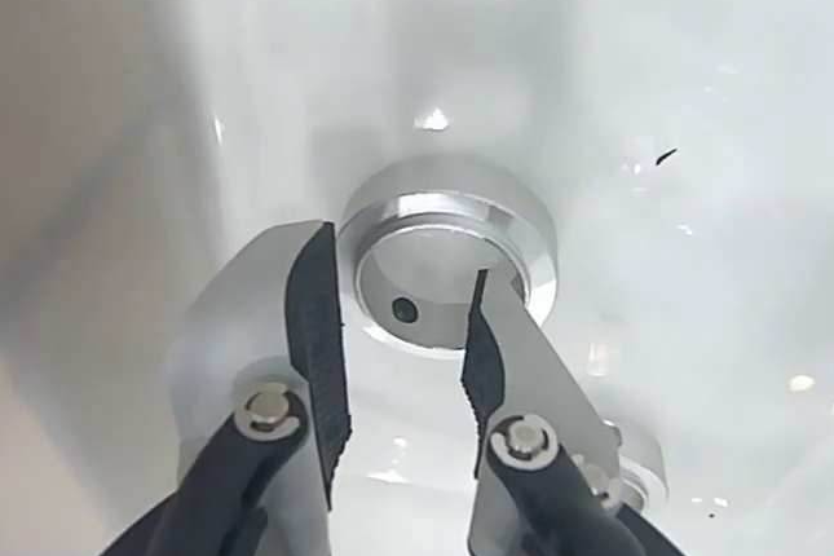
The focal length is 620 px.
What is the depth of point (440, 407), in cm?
18.7
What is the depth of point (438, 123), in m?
0.122
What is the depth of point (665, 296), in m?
0.145
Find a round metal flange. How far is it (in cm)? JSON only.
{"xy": [432, 221], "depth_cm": 12.6}
